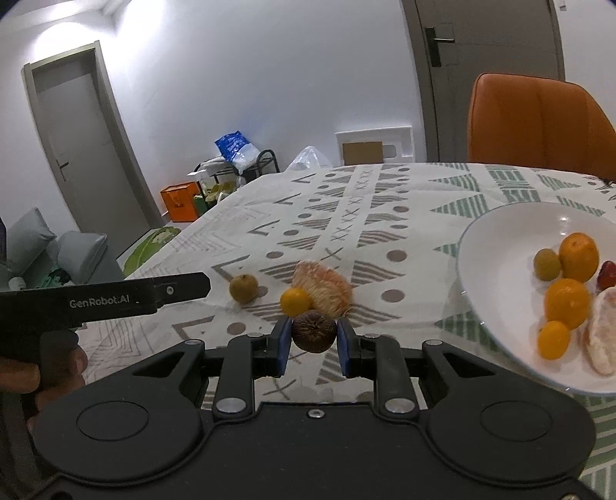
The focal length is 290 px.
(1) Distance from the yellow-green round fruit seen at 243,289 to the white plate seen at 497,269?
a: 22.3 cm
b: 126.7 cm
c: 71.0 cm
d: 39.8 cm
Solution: a
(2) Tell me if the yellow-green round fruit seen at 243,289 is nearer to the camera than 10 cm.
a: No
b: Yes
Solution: a
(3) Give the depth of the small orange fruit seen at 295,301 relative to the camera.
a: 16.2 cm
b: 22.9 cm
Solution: b
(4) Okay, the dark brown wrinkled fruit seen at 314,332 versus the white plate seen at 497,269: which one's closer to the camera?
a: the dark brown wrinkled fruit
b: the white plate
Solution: a
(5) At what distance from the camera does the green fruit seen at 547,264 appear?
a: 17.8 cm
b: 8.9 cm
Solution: a
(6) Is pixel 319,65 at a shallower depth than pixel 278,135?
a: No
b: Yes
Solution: b
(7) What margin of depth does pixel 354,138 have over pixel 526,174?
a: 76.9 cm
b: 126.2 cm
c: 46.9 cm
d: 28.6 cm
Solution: b
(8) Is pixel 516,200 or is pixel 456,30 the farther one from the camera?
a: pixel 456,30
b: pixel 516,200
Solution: a
